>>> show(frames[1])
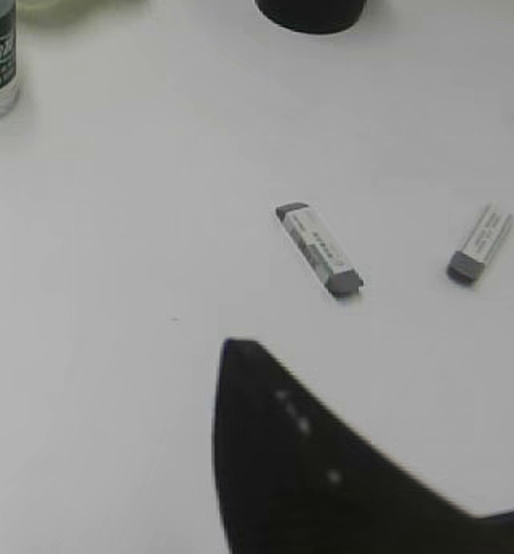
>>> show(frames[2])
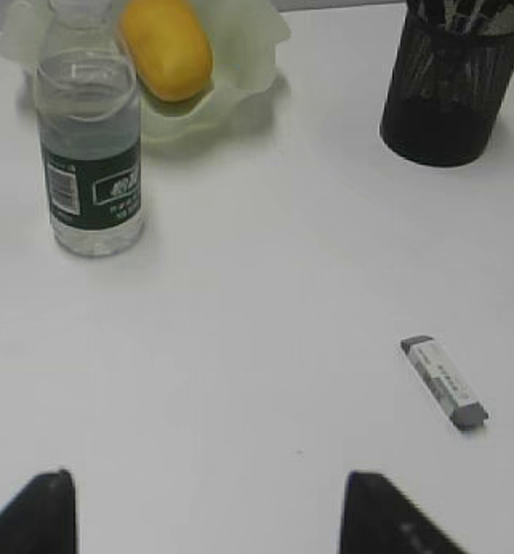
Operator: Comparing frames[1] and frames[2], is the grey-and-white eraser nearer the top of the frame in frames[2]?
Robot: No
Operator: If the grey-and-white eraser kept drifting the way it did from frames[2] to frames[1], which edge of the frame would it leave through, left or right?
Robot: Left
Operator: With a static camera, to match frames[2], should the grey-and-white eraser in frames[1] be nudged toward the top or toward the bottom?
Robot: Toward the bottom
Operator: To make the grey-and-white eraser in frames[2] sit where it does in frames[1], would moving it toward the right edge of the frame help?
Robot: No
